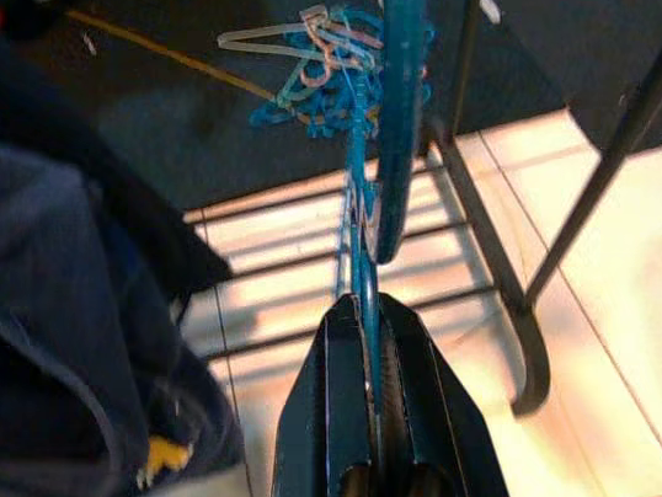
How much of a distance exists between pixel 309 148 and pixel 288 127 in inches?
2.99

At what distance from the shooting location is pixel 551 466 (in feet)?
2.349

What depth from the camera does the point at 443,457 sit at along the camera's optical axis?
6.8cm

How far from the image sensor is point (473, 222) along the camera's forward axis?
0.752 metres

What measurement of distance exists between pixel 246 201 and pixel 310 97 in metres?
0.278

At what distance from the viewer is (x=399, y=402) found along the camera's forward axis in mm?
75

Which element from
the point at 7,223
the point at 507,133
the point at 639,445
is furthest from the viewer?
the point at 507,133

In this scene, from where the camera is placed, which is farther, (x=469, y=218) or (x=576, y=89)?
(x=576, y=89)

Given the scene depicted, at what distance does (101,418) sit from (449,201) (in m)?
0.779

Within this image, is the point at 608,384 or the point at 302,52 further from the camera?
the point at 302,52

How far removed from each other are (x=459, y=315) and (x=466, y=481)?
2.586ft

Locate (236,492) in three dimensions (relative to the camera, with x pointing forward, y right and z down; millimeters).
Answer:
(736, -138, 359)

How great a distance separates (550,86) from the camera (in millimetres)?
1058

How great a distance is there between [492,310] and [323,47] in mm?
698

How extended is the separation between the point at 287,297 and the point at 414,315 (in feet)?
2.569

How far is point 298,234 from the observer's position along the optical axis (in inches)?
36.13

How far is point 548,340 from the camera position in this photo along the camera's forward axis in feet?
2.637

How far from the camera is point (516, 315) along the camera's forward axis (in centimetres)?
67.5

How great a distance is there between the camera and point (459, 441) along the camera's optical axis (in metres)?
0.071

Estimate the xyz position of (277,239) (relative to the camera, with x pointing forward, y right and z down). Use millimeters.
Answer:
(917, -98, -17)

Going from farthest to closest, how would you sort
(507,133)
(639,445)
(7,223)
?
(507,133) > (639,445) > (7,223)

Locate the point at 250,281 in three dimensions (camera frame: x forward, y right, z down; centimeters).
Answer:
(88.6, -14.3, 5.8)

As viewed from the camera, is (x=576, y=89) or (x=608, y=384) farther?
(x=576, y=89)
